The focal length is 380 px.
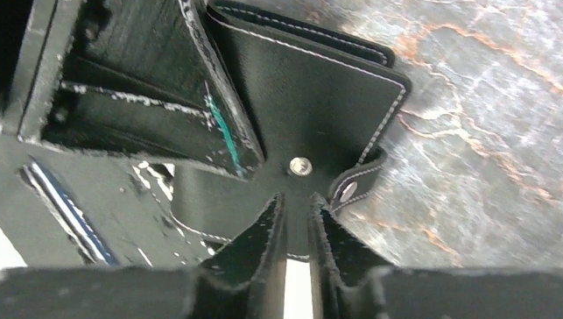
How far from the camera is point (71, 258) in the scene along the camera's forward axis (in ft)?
0.77

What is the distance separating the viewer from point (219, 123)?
140mm

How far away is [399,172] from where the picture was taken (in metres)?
0.17

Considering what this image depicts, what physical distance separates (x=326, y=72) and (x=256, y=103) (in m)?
0.03

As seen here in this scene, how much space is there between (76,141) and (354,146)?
0.324ft

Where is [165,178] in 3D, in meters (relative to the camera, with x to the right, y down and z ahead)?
(-0.064, 0.010, 0.214)

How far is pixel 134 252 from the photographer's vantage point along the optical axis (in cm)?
22.7

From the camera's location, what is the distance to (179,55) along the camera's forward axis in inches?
4.79

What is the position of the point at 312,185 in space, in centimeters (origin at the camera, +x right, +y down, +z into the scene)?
(1.3, 1.1, 16.3)

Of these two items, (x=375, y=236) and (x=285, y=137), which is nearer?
(x=285, y=137)

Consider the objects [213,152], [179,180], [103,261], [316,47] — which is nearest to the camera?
[316,47]

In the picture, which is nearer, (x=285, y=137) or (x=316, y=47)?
(x=316, y=47)

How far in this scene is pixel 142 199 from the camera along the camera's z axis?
22.1cm

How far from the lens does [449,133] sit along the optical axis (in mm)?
166

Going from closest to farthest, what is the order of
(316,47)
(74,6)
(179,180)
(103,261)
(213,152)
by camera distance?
(74,6) < (316,47) < (213,152) < (179,180) < (103,261)

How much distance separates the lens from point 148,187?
0.715ft

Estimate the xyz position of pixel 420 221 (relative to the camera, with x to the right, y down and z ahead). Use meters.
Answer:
(0.066, 0.029, 0.175)

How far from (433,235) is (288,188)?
0.239ft

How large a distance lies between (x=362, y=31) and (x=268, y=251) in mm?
120

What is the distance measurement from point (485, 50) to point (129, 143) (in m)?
0.15

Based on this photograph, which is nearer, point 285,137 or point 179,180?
point 285,137

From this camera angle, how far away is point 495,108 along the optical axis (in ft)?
0.52
